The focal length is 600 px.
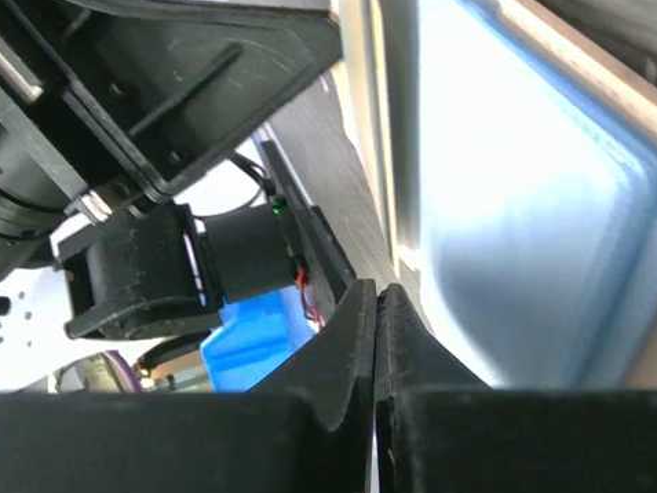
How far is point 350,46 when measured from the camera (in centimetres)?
17.3

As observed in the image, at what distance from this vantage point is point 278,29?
0.190 meters

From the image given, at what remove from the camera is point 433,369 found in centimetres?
8.8

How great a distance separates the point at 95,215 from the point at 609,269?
0.543 ft

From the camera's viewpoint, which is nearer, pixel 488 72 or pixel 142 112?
pixel 488 72

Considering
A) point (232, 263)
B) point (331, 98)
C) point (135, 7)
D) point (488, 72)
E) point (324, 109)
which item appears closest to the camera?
point (488, 72)

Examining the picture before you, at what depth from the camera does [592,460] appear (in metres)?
0.031

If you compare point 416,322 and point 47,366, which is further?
point 47,366

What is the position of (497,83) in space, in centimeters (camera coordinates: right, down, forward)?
(2.8, -2.7, 9.6)

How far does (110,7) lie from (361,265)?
158 mm

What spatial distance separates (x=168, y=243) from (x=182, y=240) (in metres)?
0.013

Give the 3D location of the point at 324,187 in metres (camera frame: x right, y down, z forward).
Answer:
(-0.001, -0.033, 0.337)

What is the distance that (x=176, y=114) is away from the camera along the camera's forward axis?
0.208 m

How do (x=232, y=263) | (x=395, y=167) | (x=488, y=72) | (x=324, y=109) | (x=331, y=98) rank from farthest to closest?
(x=232, y=263) → (x=324, y=109) → (x=331, y=98) → (x=395, y=167) → (x=488, y=72)

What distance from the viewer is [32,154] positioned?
0.205 meters

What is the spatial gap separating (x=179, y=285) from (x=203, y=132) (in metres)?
0.183

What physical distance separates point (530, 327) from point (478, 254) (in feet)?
0.064

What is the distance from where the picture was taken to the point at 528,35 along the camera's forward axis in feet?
0.293

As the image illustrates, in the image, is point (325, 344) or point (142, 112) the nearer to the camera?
point (325, 344)

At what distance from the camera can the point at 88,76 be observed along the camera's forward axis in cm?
20.3

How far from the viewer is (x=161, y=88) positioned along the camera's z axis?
0.679 feet

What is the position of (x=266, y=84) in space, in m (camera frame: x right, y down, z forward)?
(-0.020, -0.054, 0.198)

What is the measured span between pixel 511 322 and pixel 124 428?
96 mm
